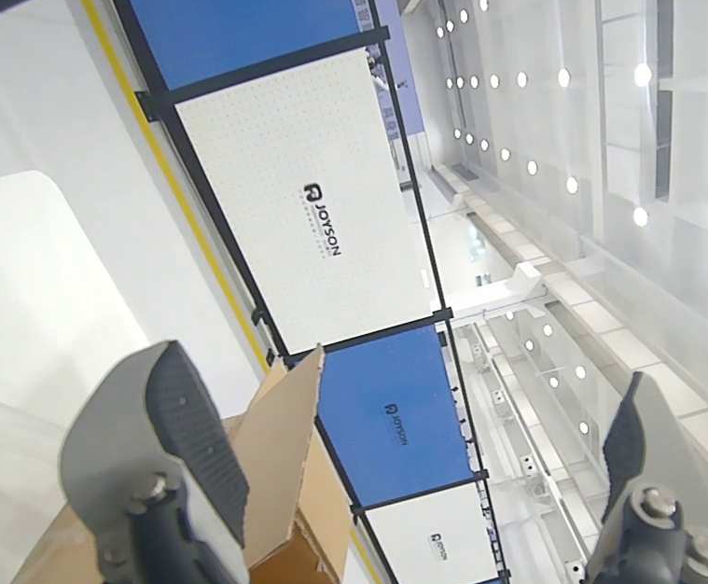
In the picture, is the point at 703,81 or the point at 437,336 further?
the point at 703,81

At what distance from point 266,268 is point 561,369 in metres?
9.716

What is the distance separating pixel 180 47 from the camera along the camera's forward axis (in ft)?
7.220

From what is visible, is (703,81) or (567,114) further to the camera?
(567,114)

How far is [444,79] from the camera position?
42.558 ft

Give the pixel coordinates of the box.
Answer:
[287, 517]

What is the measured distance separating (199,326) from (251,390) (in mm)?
512

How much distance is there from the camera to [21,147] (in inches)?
58.13

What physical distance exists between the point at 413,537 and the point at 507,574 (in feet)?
3.649

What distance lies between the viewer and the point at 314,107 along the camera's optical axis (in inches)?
90.19

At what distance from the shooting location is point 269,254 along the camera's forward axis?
258.9 centimetres

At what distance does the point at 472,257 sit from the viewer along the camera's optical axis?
11329mm

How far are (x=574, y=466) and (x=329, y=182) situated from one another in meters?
9.052

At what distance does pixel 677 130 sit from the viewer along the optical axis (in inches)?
316.54

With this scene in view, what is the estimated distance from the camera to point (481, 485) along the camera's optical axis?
3.288 m

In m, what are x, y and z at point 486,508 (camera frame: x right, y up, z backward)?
(1.081, -1.779, -3.374)

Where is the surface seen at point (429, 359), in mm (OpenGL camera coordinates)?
(494, -436, -2852)
